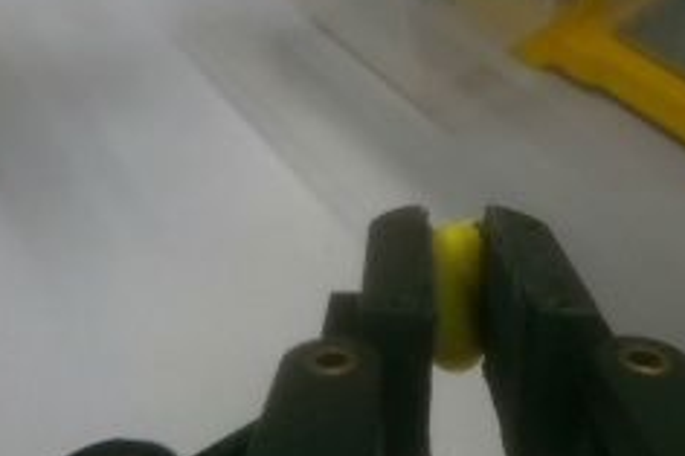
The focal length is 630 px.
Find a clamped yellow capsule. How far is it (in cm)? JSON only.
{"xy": [457, 294], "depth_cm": 9.4}
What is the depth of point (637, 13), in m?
0.240
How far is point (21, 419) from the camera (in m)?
0.184
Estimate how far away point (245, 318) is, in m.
0.204
